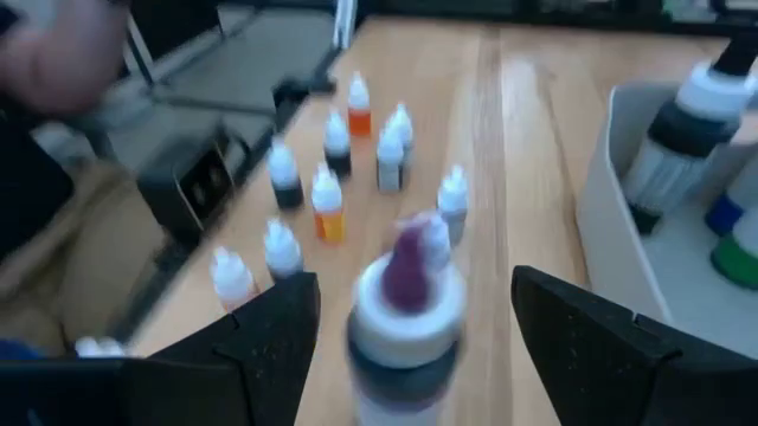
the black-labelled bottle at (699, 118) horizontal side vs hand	right
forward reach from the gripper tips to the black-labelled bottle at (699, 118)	9.3 cm
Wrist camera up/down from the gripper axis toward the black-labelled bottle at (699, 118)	up
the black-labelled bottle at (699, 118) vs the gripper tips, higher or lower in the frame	higher
